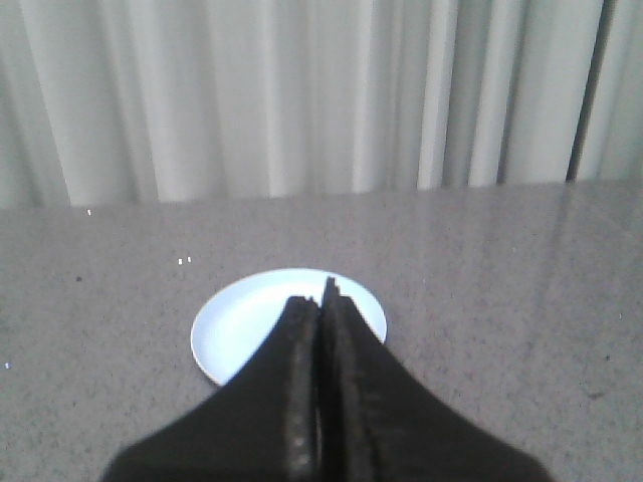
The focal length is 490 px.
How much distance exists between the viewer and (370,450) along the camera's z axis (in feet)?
0.21

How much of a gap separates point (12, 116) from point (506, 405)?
73.1 centimetres

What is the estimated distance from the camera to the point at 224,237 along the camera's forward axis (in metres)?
0.66

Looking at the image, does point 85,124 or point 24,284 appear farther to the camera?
point 85,124

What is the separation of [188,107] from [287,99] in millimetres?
142

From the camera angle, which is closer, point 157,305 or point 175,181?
point 157,305

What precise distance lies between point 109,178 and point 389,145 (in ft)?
1.41

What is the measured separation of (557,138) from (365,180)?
307 millimetres

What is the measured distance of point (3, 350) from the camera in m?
0.48

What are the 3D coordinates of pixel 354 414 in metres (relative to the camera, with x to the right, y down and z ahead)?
(0.005, 0.029, 0.073)

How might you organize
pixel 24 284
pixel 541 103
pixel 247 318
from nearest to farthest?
pixel 247 318 → pixel 24 284 → pixel 541 103

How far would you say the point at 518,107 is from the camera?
774mm

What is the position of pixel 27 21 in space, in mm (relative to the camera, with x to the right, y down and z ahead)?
(-376, -251, 632)

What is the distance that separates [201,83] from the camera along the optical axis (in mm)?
698

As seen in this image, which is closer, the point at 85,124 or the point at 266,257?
the point at 266,257

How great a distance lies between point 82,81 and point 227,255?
1.042ft

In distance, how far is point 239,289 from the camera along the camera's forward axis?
0.53 m

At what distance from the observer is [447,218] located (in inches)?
27.41

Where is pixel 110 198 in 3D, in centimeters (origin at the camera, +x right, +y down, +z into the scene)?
(-32.7, -3.1, 76.3)

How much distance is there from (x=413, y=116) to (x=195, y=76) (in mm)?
323

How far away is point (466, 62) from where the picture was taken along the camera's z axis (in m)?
0.72

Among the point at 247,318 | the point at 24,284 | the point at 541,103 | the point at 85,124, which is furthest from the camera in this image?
the point at 541,103

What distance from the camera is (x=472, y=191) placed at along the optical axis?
77.6cm
